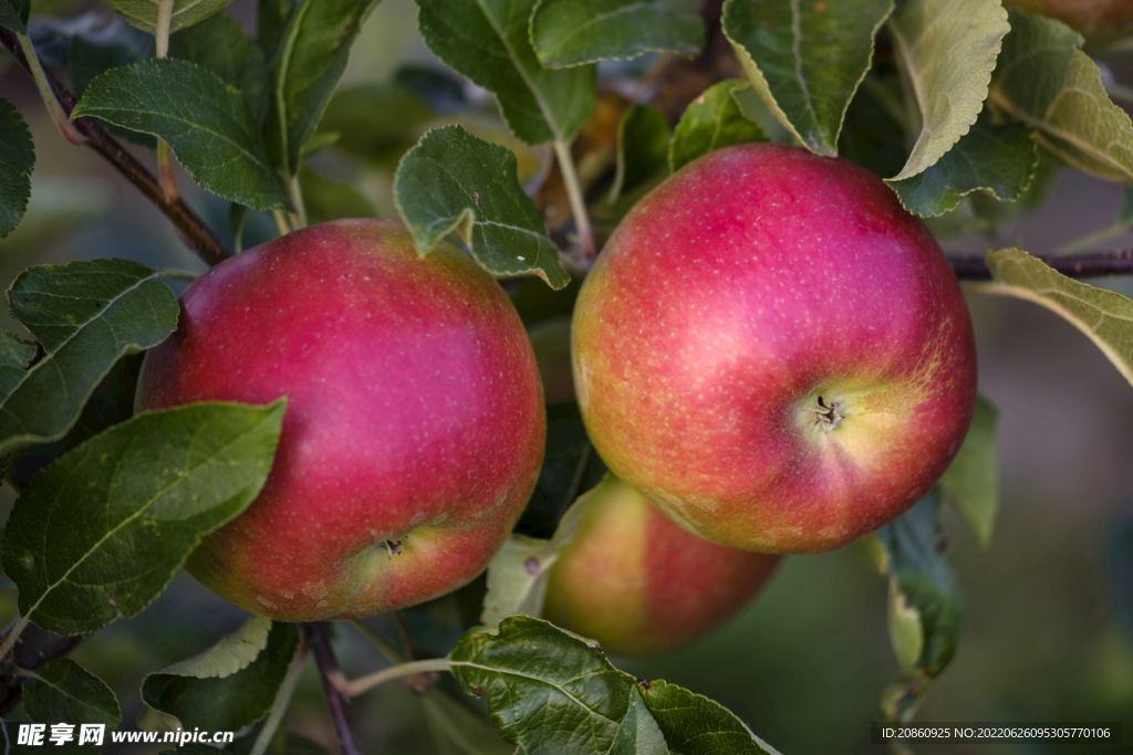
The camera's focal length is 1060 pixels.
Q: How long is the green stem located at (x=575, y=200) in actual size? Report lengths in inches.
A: 1.1
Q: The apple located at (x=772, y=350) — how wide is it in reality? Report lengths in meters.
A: 0.072
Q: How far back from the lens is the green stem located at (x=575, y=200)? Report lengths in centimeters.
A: 23.3
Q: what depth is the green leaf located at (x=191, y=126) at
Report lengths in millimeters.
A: 191
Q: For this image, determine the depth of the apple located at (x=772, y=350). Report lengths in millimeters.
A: 180
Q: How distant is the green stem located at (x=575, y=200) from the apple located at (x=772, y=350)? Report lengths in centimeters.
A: 7.2
